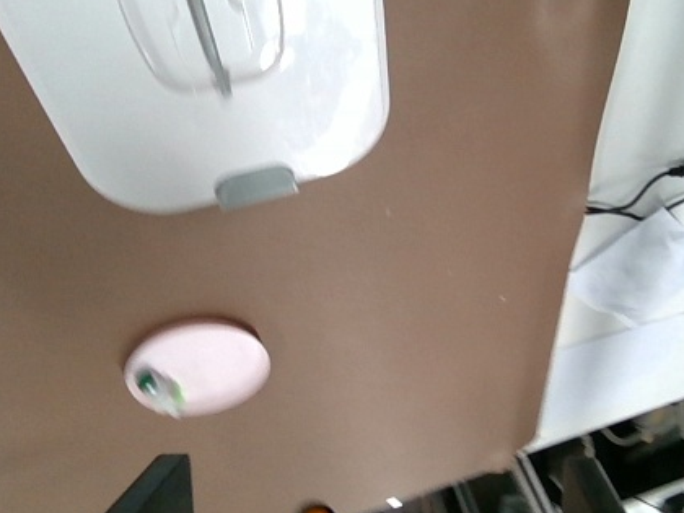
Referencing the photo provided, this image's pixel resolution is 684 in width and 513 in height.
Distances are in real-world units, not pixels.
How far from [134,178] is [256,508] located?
0.895 m

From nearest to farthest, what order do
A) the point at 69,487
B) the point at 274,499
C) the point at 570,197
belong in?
the point at 570,197 → the point at 69,487 → the point at 274,499

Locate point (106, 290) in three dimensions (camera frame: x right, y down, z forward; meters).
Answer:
(-0.268, 0.039, 0.762)

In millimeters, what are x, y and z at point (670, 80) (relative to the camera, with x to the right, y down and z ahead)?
(415, -223, 753)

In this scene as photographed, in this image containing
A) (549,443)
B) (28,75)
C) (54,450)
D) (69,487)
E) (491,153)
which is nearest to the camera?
(28,75)

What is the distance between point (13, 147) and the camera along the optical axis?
61.5 centimetres

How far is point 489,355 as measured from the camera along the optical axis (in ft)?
3.501

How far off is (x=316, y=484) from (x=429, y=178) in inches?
27.93

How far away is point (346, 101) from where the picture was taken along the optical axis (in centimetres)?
48.6

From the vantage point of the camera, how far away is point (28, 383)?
0.833 metres

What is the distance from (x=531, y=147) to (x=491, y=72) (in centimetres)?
13.3

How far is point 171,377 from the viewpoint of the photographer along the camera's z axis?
890 mm

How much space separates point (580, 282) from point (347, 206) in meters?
0.458

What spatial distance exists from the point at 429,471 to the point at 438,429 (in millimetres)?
162

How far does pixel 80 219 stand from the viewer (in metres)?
0.685

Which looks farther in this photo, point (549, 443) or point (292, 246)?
point (549, 443)

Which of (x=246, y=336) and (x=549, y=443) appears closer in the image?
(x=246, y=336)

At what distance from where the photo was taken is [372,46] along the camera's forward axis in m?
0.459

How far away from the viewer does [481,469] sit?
1.368 m

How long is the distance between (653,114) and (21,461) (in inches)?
38.91

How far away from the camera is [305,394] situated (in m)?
1.000

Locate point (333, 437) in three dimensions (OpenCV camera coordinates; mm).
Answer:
(-13, 315, 1111)

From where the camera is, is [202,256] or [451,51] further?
[202,256]
